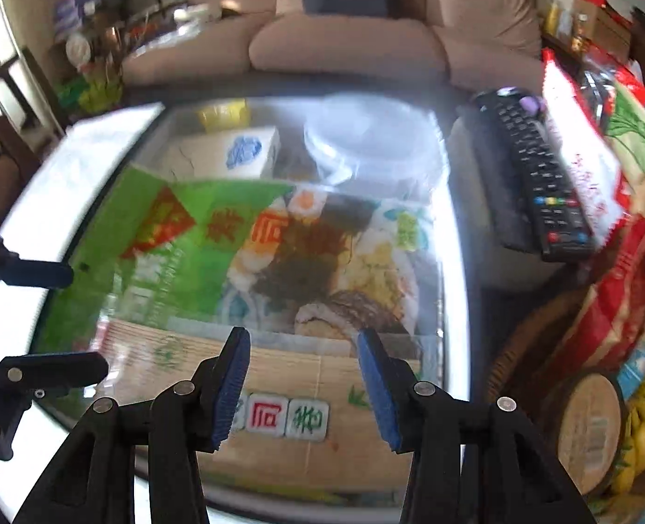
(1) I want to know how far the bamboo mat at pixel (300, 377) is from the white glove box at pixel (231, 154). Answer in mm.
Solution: Roughly 209 mm.
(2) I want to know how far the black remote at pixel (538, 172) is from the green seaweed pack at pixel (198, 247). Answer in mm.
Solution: Roughly 259 mm.
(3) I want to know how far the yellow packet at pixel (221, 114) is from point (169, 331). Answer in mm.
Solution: Roughly 222 mm.
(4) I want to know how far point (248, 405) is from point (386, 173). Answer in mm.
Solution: Roughly 166 mm.
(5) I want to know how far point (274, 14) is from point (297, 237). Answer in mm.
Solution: Roughly 1271 mm.
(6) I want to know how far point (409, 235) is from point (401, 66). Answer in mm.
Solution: Roughly 725 mm.
